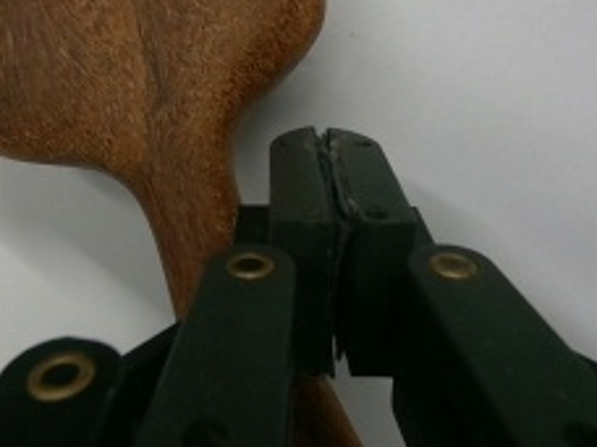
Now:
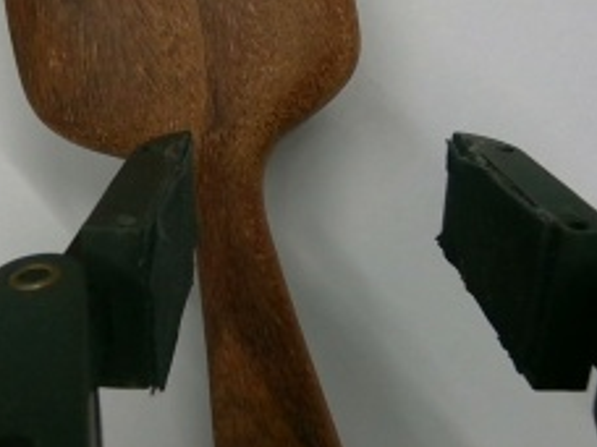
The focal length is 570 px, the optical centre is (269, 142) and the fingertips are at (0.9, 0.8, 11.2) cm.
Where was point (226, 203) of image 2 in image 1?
[187, 193]
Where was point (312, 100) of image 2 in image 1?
[276, 59]
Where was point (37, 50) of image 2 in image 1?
out of view
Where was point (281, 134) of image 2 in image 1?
[245, 104]
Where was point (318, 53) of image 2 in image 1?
[273, 4]
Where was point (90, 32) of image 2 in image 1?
[3, 22]
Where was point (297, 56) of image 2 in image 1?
[248, 10]
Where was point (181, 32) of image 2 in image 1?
[107, 3]
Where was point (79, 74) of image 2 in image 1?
out of view
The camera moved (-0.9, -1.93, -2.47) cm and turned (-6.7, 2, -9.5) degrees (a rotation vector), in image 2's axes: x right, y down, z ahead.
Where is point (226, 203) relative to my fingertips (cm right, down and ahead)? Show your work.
In image 1: (187, 193)
Lens distortion: small
With the camera's turn undone = (187, 193) rotated by (6.7, -2, 9.5) degrees = (165, 111)
Parallax in y = 111 − 203 = -92 px
Pixels from centre = 111 − 142 = -31 px
Depth = (focal length × move down − pixels from centre × move ahead) ÷ parallax = (570 × (-1.93) − (-31) × (-2.47)) ÷ (-92) = (-1100.1 − 76.57) ÷ (-92) = -1176.67 ÷ (-92) = 12.8 cm
Right of the camera = (x − centre x) × depth ÷ focal length = (226 − 269) × 12.8 ÷ 570 = -1.0 cm
Down from the camera = (y − centre y) × depth ÷ focal length = (203 − 142) × 12.8 ÷ 570 = 1.4 cm
From the fingertips = (right, down, depth) − fingertips = (-1.0, 1.4, 12.8) − (0.9, 0.8, 11.2) = (-1.9, 0.6, 1.6) cm
If I closed now, would that point be between the fingertips? maybe
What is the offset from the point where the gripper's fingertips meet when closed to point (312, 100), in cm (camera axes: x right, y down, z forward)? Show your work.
In image 1: (276, 59)
Lens distortion: small
With the camera's turn undone = (276, 59) rotated by (6.7, -2, 9.5) degrees = (276, -10)
Parallax in y = -10 − 100 = -110 px
Pixels from centre = -10 − 142 = -152 px
Depth = (focal length × move down − pixels from centre × move ahead) ÷ parallax = (570 × (-1.93) − (-152) × (-2.47)) ÷ (-110) = (-1100.1 − 375.44) ÷ (-110) = -1475.54 ÷ (-110) = 13.4 cm
Right of the camera = (x − centre x) × depth ÷ focal length = (312 − 269) × 13.4 ÷ 570 = 1.0 cm
Down from the camera = (y − centre y) × depth ÷ focal length = (100 − 142) × 13.4 ÷ 570 = -1.0 cm
From the fingertips = (right, down, depth) − fingertips = (1.0, -1.0, 13.4) − (0.9, 0.8, 11.2) = (0.1, -1.8, 2.2) cm
If I closed now, would that point be between the fingertips? no
